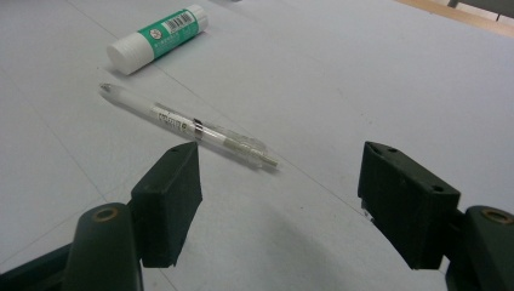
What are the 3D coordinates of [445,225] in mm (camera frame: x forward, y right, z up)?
(68, 49, -21)

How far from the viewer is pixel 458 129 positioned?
194 millimetres

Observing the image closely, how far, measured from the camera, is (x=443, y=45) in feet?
0.89

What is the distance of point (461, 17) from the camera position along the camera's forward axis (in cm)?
35.6

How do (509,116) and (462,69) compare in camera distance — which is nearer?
(509,116)

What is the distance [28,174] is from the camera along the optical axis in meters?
0.16

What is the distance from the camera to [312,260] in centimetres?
13.0

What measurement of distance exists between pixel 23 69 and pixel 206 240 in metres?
0.22

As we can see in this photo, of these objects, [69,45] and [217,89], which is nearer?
[217,89]

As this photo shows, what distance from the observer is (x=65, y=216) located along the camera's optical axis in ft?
0.46

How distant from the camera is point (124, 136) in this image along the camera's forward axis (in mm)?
177

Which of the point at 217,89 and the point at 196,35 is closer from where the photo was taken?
the point at 217,89

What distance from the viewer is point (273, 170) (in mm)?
164

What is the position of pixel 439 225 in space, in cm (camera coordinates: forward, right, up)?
(6.8, 4.8, -2.1)

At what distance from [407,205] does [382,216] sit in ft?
0.04

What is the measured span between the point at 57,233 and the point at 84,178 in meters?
0.03

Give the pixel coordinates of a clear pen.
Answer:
(186, 125)
